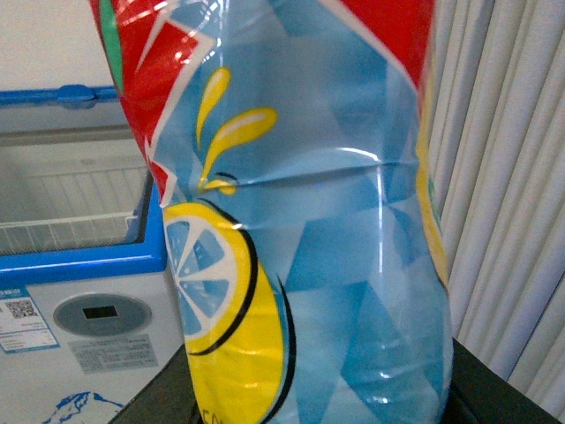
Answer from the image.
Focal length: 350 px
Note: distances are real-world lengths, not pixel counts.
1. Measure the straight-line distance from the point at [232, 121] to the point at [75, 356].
0.552 metres.
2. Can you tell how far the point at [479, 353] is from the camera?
0.477 metres.
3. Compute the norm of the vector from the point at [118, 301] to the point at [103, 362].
0.130 metres.
